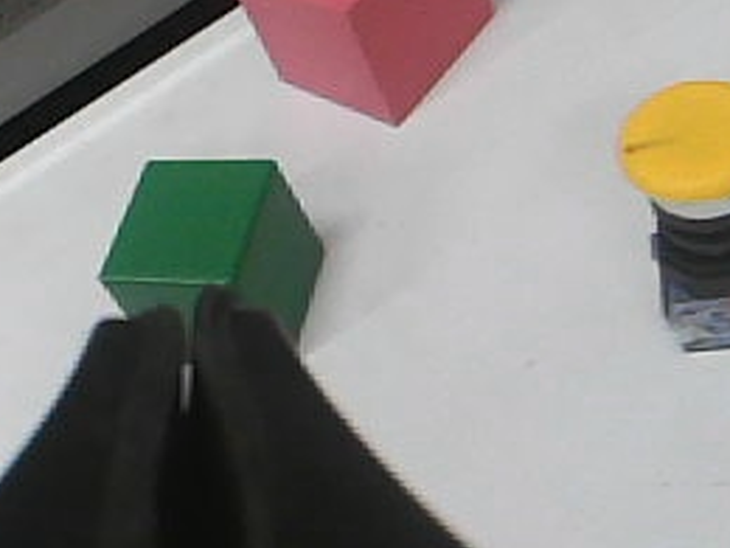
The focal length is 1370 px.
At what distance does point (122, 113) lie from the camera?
551 millimetres

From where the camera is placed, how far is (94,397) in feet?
0.34

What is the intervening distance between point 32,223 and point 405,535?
467mm

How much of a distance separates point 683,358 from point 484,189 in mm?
91

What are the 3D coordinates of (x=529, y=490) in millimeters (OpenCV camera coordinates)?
(44, 58, 403)

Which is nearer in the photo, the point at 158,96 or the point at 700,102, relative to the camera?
the point at 700,102

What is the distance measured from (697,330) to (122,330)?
0.30m

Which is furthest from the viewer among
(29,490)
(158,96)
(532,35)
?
(158,96)

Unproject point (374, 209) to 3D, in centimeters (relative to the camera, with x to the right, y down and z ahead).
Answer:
(0.3, -2.2, 47.9)

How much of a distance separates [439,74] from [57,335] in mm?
167

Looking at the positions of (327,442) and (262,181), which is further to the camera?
(262,181)

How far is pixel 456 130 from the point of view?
487 millimetres

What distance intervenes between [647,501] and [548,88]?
15.5cm

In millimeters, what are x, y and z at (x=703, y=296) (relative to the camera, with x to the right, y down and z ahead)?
(89, 5, 388)

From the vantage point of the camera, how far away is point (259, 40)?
1.803ft

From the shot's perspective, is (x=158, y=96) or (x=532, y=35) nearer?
(x=532, y=35)

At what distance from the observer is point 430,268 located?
457 mm

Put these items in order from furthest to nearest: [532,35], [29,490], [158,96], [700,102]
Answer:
[158,96] → [532,35] → [700,102] → [29,490]

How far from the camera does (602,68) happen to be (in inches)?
18.94

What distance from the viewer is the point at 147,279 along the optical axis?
0.43 metres

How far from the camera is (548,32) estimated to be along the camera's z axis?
1.637 ft

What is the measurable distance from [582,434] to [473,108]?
13.3cm

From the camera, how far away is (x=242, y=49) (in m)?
0.55
